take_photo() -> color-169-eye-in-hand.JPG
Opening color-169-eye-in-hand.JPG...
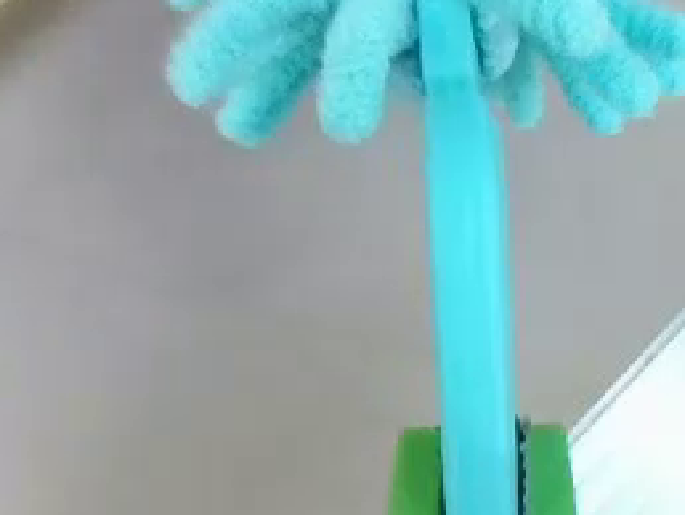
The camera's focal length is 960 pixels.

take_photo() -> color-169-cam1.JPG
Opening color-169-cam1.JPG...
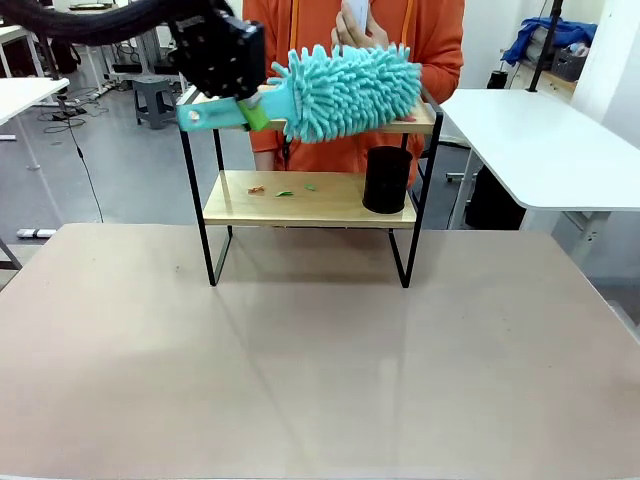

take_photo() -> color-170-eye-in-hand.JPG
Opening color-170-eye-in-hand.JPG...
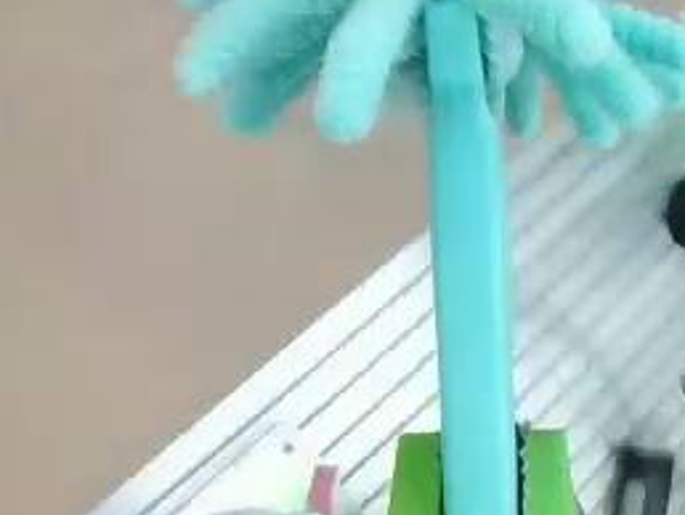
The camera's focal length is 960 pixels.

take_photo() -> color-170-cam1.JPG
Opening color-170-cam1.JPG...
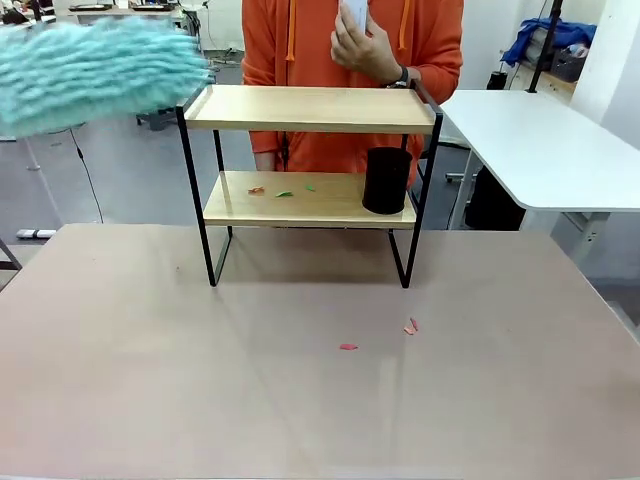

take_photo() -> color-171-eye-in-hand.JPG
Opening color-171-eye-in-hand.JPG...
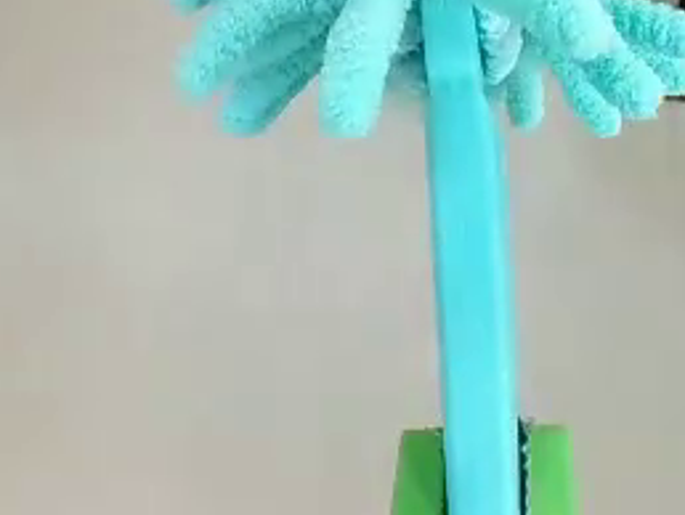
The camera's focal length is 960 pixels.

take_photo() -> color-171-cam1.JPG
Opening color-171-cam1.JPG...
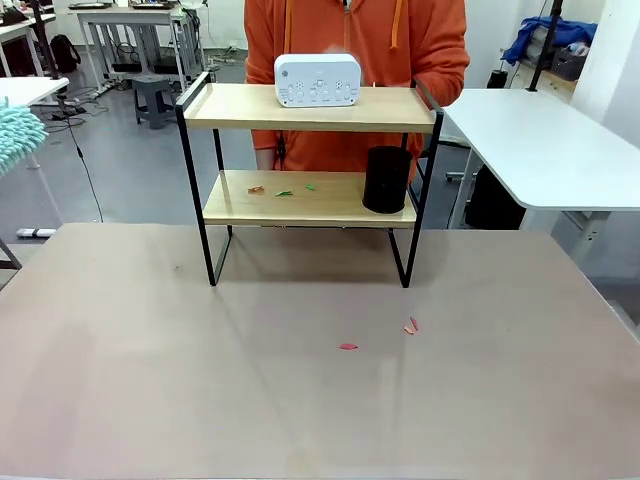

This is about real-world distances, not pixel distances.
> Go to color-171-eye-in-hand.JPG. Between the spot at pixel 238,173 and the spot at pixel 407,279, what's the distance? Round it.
10 centimetres
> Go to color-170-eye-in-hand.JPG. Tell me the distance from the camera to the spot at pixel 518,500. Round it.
12 centimetres
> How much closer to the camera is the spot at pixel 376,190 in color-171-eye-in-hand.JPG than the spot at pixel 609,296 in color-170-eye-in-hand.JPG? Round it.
43 centimetres
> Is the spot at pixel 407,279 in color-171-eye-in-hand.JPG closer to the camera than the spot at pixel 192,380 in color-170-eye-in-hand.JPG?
Yes
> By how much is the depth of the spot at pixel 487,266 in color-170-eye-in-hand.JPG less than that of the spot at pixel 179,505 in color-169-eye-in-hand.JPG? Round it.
43 centimetres
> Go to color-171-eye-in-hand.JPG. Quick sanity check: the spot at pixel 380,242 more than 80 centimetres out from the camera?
No
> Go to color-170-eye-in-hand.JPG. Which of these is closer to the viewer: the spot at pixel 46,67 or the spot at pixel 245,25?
The spot at pixel 245,25
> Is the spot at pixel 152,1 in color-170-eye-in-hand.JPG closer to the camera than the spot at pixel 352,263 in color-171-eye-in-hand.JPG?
No
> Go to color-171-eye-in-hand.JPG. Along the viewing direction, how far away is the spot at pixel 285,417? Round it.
47 centimetres
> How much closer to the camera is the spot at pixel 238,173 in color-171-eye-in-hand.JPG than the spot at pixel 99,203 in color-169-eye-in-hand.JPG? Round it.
8 centimetres
